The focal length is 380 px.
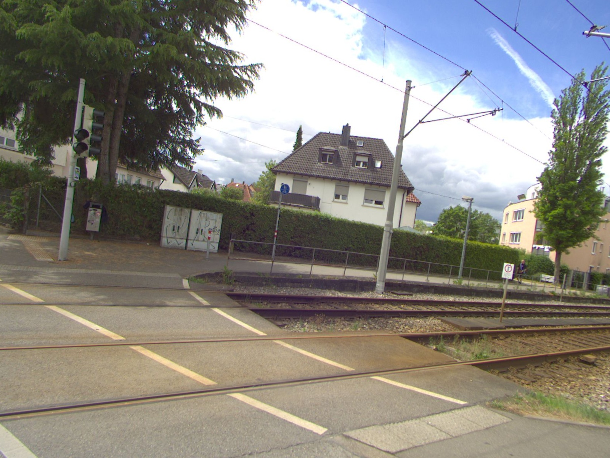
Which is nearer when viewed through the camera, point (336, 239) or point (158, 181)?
point (336, 239)

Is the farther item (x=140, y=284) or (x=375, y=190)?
(x=375, y=190)

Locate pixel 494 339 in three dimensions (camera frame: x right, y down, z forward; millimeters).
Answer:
(4400, 2459, 8548)

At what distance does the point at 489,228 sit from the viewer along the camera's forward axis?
68.3 meters

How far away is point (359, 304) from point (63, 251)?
7513mm

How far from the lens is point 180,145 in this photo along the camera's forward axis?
47.2 feet

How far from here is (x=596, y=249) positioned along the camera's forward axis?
42.0 meters

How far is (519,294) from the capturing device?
1932 cm

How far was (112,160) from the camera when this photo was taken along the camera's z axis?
42.2 feet

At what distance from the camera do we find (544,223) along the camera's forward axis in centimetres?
3334

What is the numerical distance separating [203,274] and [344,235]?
8.74m

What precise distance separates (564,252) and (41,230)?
141 ft

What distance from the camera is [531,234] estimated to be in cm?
4132

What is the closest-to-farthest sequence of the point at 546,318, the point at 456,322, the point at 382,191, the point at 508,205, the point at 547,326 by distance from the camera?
the point at 456,322 → the point at 547,326 → the point at 546,318 → the point at 382,191 → the point at 508,205

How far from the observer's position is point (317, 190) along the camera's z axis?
3258 centimetres

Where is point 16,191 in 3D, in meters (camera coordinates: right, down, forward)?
(-8.49, -1.06, 11.39)

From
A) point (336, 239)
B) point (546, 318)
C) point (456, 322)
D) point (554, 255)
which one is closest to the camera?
point (456, 322)

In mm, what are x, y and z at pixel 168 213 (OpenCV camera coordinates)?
(-4600, -484, 12893)

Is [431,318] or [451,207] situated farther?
[451,207]

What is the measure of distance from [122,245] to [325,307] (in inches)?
279

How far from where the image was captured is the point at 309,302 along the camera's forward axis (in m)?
9.74

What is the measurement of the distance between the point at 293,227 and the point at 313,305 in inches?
258

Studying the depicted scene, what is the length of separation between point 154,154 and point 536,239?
3473 centimetres
